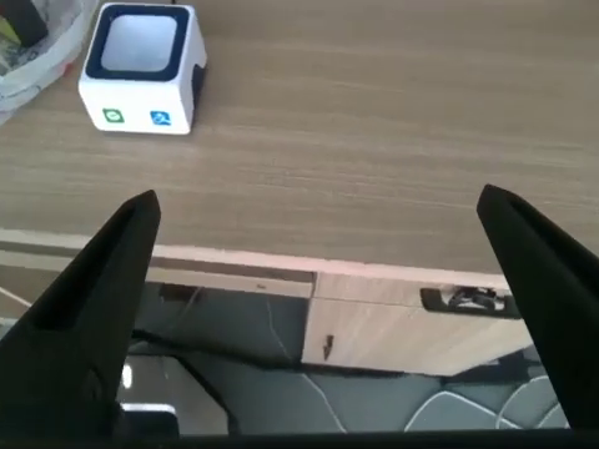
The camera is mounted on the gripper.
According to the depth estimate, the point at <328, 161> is 39.9 cm from the camera.
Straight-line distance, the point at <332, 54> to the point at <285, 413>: 80.0 cm.
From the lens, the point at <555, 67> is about 48.4 cm away.
